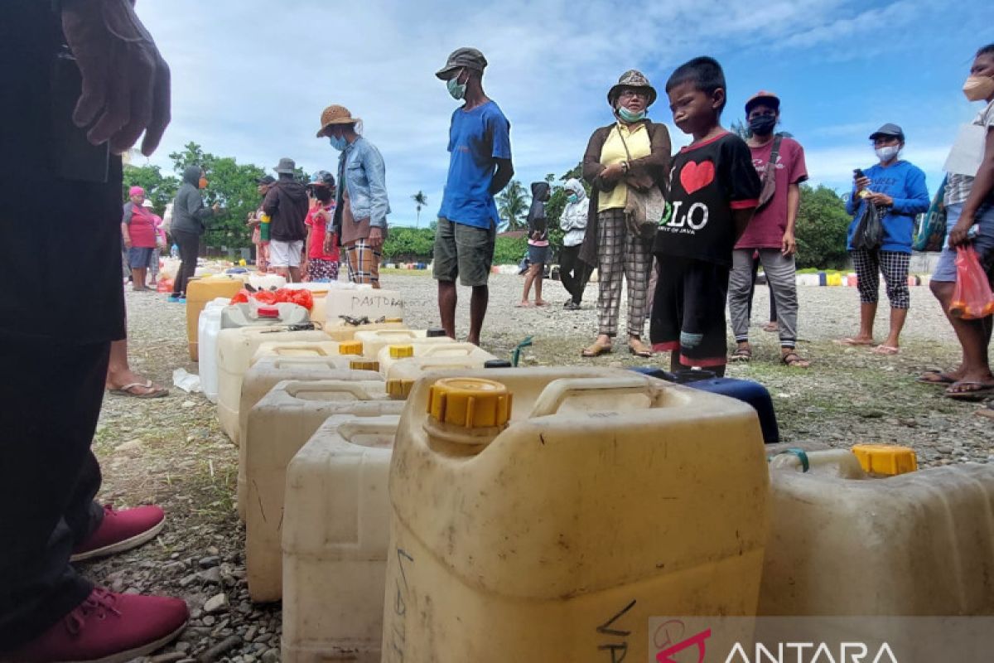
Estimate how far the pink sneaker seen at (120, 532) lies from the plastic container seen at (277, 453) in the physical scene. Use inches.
Roughly 16 in
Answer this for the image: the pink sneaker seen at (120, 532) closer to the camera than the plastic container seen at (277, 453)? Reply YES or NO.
NO
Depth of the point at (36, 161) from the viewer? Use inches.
Roughly 39 in
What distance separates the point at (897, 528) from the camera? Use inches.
Roughly 31 in
